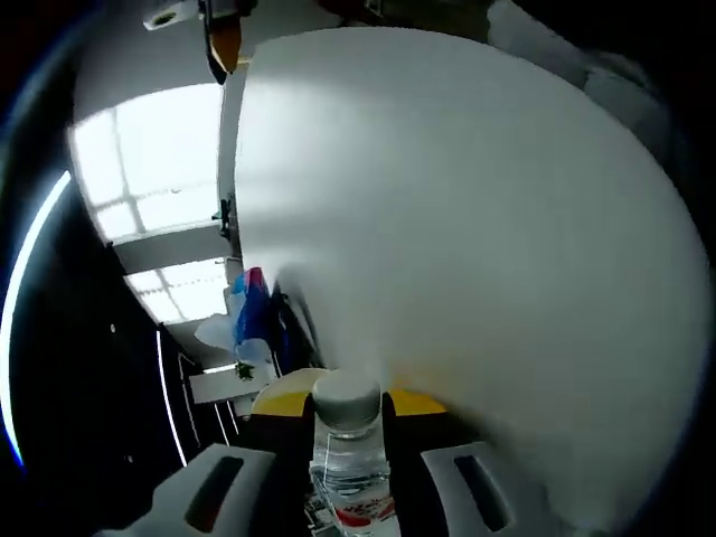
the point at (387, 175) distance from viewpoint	10.3 cm
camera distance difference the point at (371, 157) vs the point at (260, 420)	3.3 cm
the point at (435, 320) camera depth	9.2 cm
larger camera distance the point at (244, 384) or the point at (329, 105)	The point at (244, 384)
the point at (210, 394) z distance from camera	412.6 cm
